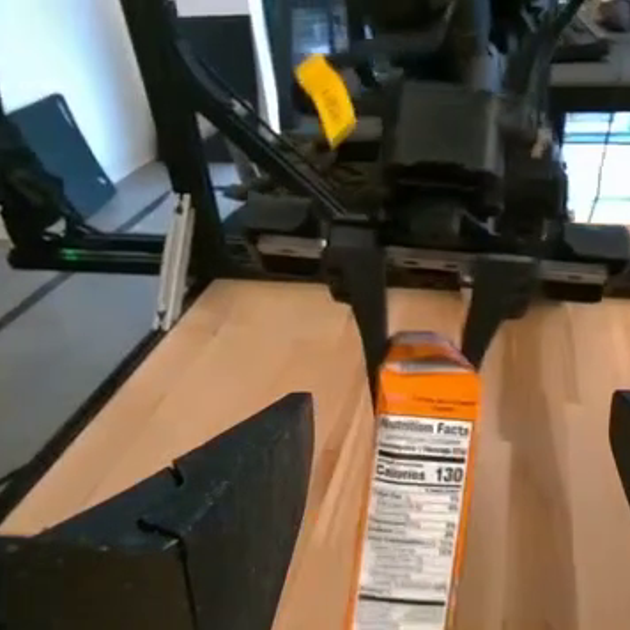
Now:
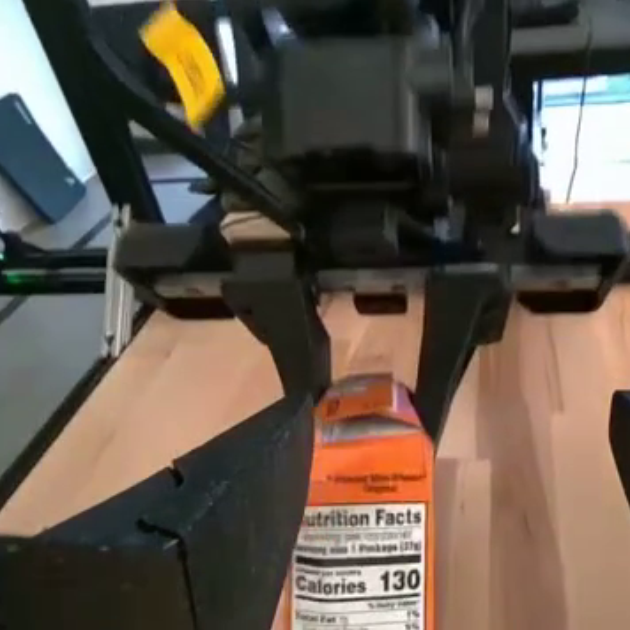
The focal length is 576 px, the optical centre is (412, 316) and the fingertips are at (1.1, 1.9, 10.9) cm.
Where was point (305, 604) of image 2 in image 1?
[381, 484]
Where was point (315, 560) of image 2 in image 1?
[392, 453]
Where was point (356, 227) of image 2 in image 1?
[431, 216]
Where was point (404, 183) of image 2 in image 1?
[472, 188]
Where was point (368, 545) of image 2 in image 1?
[430, 447]
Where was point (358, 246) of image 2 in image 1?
[428, 230]
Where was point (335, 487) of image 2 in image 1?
[411, 403]
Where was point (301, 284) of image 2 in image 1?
[379, 254]
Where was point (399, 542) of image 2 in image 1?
[451, 447]
